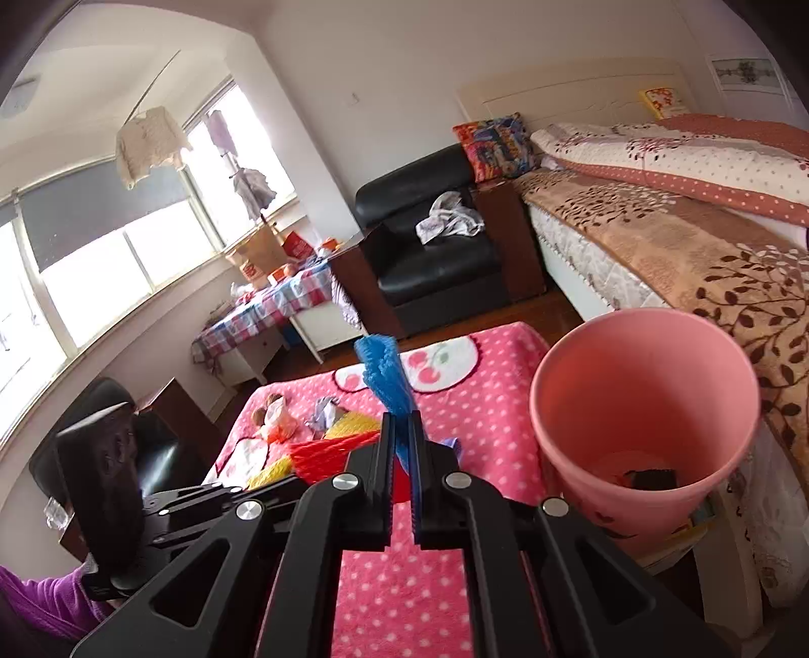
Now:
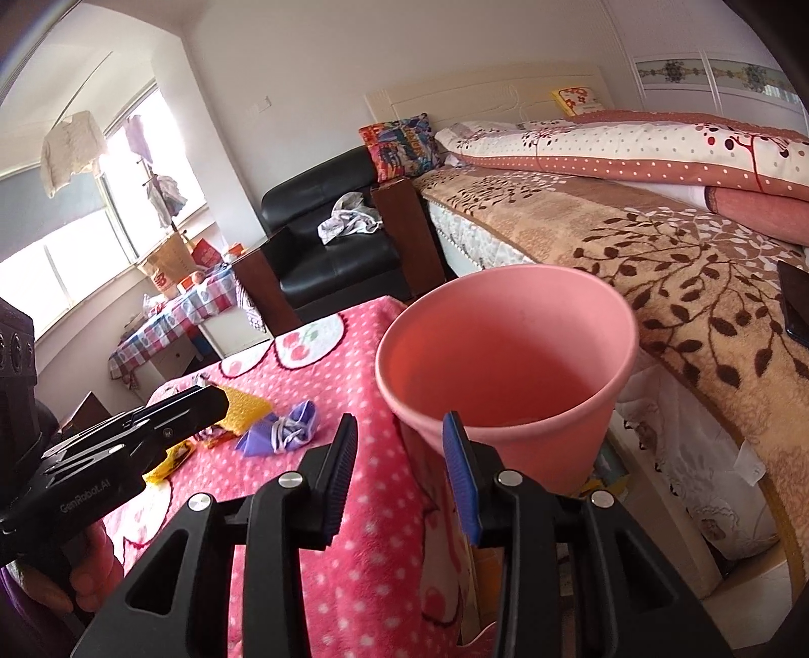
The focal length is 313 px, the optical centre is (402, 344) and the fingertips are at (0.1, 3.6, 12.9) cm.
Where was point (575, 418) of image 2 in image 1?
[709, 485]
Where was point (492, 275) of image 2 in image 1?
[631, 316]
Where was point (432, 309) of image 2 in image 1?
[577, 346]
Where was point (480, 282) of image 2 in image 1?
[620, 322]
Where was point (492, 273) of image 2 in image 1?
[631, 313]
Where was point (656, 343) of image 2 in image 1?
[764, 401]
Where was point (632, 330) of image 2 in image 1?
[756, 398]
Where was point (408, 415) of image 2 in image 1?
[561, 463]
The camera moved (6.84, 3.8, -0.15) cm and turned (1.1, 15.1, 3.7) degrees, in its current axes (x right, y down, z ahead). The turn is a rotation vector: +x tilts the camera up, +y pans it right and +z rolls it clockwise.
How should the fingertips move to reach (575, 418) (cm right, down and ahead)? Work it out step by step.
Same point in image 1: (709, 485)
Lens distortion: too large to triangulate
Depth ≈ 15.3 cm
Right of the camera ≈ 9.8 cm
Down from the camera ≈ 4.2 cm
Offset = (right, down, depth) - fingertips = (9.8, 4.2, 15.3) - (0.1, 3.6, 12.9) = (9.7, 0.6, 2.4) cm
Between the fingers? no
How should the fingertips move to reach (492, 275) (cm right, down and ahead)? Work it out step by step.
Same point in image 1: (631, 316)
Lens distortion: too large to triangulate
Depth ≈ 33.0 cm
Right of the camera ≈ 10.0 cm
Down from the camera ≈ -7.6 cm
Offset = (right, down, depth) - fingertips = (10.0, -7.6, 33.0) - (0.1, 3.6, 12.9) = (9.9, -11.2, 20.1) cm
Between the fingers? no
